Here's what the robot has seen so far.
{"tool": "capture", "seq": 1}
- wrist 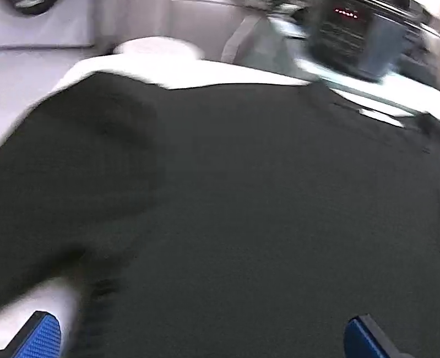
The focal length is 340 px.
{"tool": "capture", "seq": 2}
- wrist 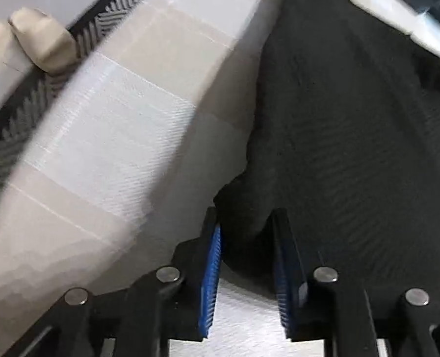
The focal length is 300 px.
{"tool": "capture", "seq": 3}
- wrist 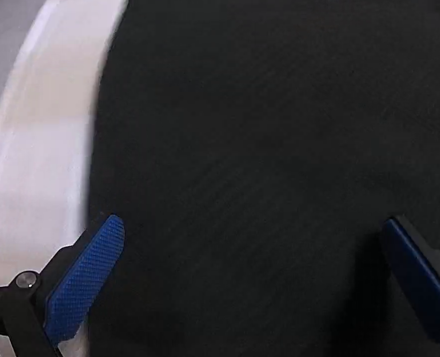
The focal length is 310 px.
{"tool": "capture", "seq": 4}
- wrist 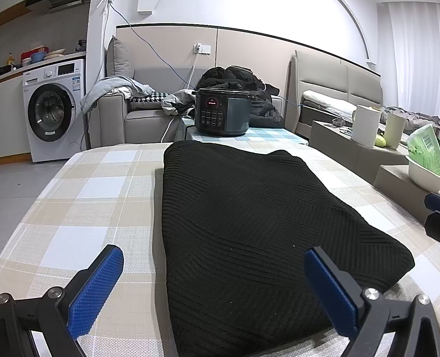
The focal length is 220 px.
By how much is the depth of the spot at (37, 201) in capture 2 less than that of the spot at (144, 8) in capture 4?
1683mm

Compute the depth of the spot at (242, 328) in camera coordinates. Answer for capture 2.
132mm

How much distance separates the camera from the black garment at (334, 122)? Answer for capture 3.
151mm

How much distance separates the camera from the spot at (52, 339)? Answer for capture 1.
96mm

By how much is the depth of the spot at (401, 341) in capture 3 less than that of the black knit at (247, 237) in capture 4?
147mm

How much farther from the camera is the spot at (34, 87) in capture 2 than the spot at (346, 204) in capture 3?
469mm

